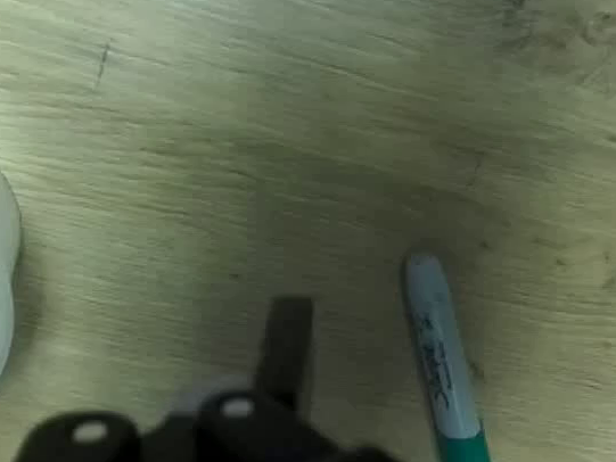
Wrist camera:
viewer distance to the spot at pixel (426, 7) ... 328 millimetres
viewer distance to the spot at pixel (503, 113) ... 344 millimetres
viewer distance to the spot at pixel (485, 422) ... 393 millimetres
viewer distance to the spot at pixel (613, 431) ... 399 millimetres
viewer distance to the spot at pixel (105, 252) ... 353 millimetres
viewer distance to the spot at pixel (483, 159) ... 350 millimetres
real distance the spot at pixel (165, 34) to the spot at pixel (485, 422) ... 227 millimetres
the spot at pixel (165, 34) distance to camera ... 326 millimetres
